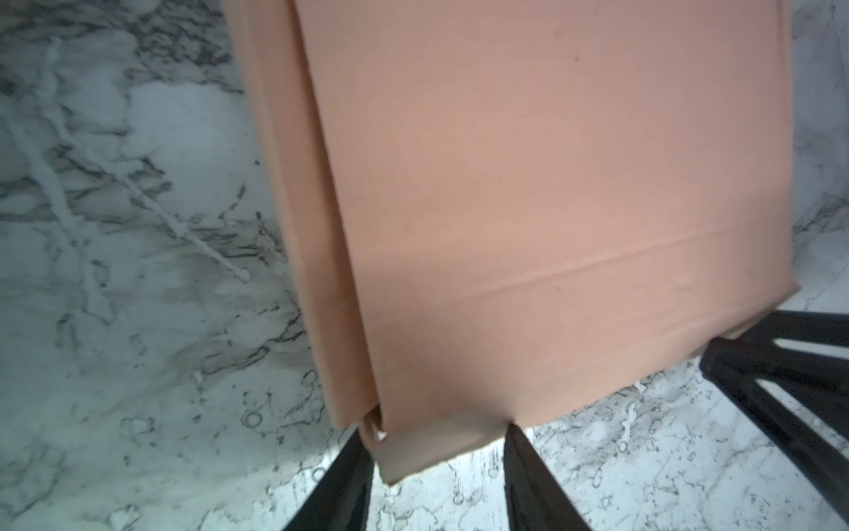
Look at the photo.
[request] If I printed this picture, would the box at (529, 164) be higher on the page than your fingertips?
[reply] yes
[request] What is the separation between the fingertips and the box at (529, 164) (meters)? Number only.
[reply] 0.081
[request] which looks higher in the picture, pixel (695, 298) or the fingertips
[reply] pixel (695, 298)
